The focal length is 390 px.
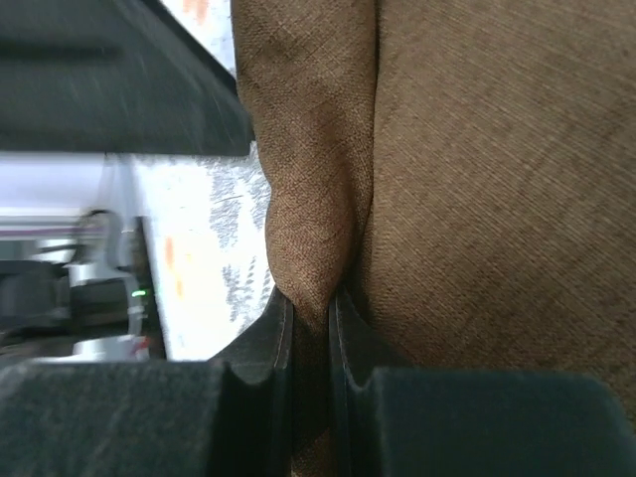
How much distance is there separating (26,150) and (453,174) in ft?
0.354

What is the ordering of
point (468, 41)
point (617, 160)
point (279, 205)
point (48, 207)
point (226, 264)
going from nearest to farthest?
point (617, 160) → point (468, 41) → point (279, 205) → point (226, 264) → point (48, 207)

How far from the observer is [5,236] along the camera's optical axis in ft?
2.111

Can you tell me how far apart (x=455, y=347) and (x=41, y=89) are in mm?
125

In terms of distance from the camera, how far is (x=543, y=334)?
0.094 m

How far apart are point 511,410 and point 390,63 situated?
0.392 feet

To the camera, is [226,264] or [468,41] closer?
[468,41]

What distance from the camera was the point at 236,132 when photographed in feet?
0.322

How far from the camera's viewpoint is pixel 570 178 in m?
0.090

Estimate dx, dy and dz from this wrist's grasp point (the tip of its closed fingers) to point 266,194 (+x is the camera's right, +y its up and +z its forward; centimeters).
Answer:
(-2.6, 4.5, 5.8)

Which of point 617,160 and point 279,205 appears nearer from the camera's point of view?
point 617,160

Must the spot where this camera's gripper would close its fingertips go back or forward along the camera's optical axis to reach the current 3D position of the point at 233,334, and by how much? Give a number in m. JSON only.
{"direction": "forward", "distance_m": 0.098}

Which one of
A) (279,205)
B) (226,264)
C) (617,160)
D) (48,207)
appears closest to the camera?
(617,160)

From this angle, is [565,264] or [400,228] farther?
[400,228]

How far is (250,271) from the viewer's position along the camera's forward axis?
0.737 ft

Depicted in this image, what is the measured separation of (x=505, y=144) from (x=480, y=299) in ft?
0.137

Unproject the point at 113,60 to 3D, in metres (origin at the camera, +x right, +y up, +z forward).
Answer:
(-0.047, 0.042, 0.089)

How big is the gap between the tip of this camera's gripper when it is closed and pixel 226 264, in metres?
0.120

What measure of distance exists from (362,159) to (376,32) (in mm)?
43

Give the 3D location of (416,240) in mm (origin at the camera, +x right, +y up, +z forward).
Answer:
(31, 1, 122)

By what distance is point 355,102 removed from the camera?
0.125 m

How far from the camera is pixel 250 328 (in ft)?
0.321

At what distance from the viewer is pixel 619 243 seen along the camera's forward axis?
82mm

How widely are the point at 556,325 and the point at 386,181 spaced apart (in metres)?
0.066

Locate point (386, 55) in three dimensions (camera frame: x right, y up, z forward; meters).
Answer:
(0.022, 0.062, 0.127)

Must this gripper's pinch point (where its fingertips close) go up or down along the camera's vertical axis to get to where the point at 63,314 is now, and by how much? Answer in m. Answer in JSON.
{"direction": "down", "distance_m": 0.046}

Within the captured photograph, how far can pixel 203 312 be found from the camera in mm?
291
